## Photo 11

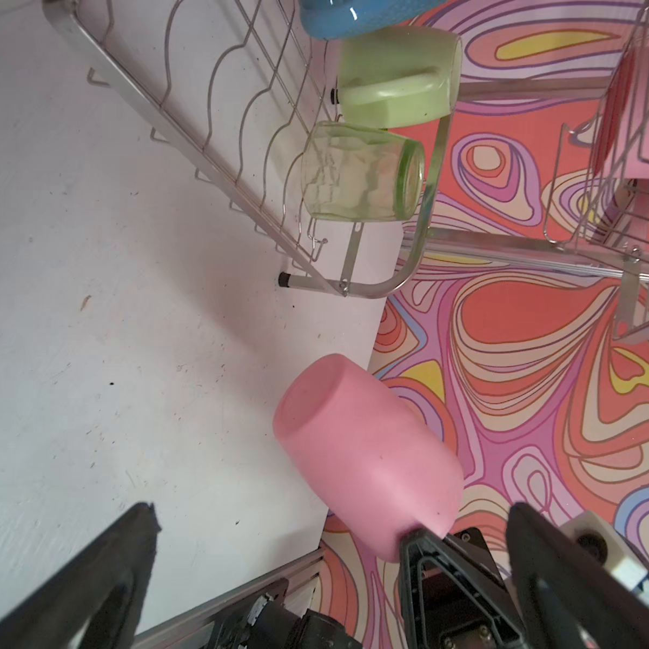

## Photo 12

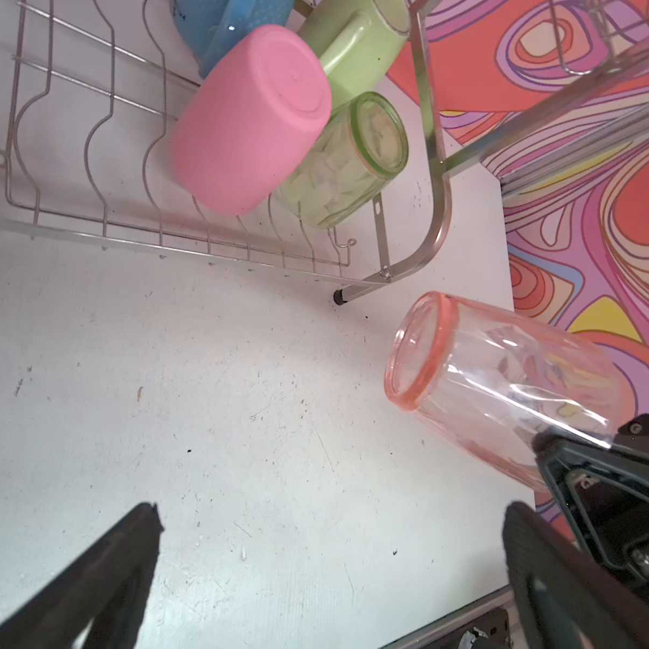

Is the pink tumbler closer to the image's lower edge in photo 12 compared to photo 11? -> no
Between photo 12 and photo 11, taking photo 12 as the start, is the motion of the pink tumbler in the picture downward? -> yes
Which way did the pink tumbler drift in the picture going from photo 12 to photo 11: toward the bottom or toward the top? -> toward the bottom
